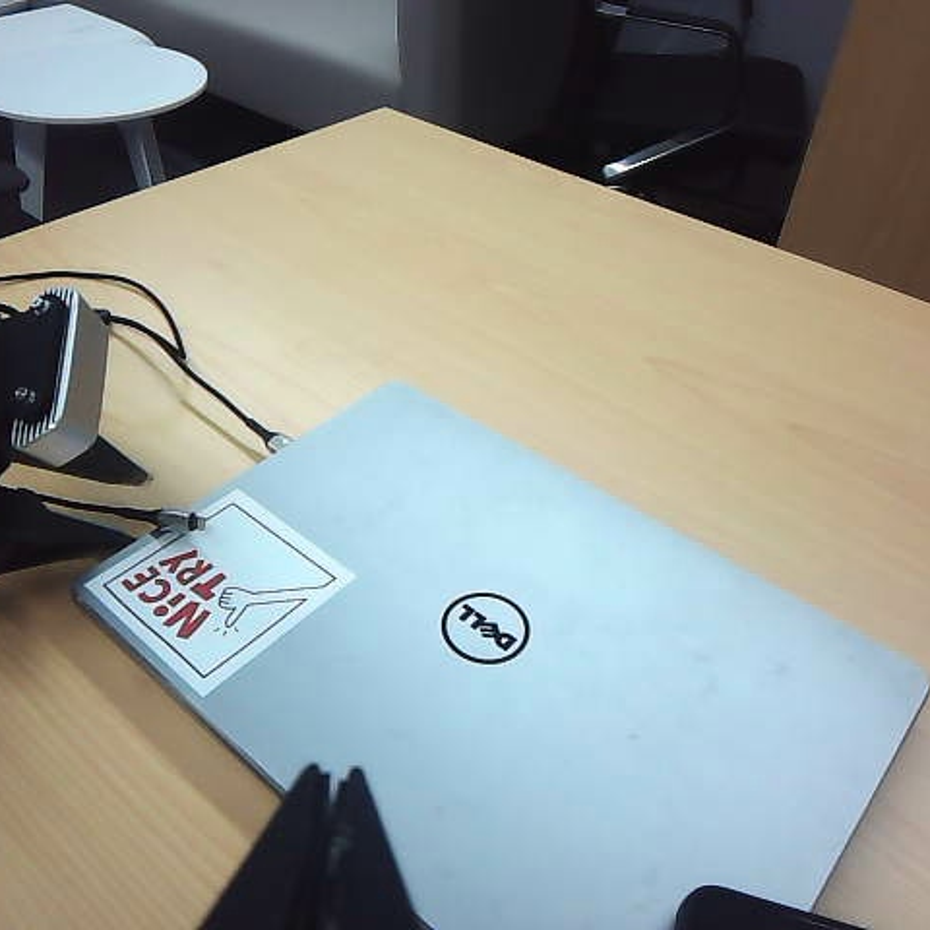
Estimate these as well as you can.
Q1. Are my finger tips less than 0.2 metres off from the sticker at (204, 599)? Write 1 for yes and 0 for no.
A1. 0

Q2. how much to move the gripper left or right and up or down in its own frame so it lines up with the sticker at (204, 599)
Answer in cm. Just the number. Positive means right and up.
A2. (-9.6, -18.6)

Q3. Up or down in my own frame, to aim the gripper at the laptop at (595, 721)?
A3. down

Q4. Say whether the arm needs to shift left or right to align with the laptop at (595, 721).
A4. right

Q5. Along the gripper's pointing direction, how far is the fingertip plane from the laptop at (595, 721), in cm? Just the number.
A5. 19.5

